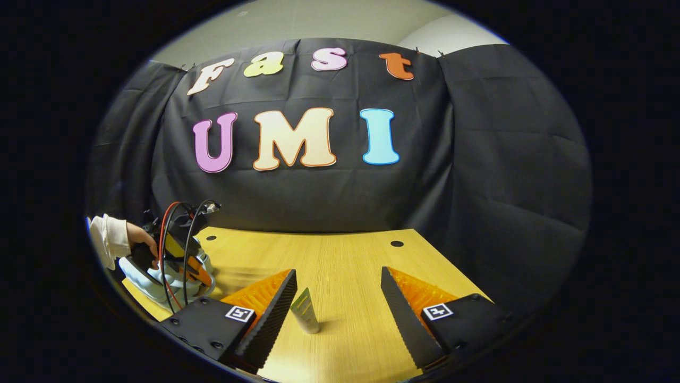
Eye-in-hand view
1. Can you tell how far the point at [342, 310] is from the camera? No need to be exact.
0.32 meters
2. Measure the point at [484, 206] to the point at [433, 170], straight line. No need to be exact.
0.34 meters
3. What distance separates the point at [433, 170] from the camera? No need to be exact.
0.76 meters
4. The point at [368, 234] is how far from the point at [357, 164]? No need to be exact.
0.36 meters
